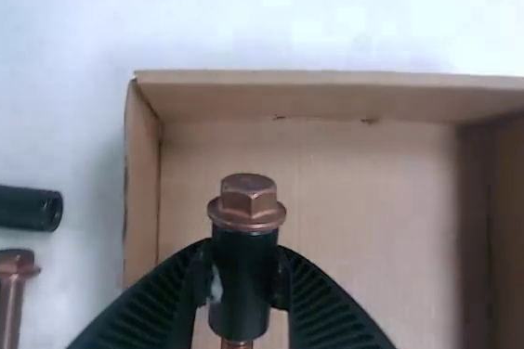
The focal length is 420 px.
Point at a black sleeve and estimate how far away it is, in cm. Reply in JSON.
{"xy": [12, 207], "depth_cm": 16.9}
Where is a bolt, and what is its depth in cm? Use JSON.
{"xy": [6, 319], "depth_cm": 17.1}
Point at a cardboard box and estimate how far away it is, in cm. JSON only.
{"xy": [321, 97], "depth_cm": 15.6}
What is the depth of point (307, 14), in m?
0.192
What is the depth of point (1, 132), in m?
0.184
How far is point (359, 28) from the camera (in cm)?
19.3
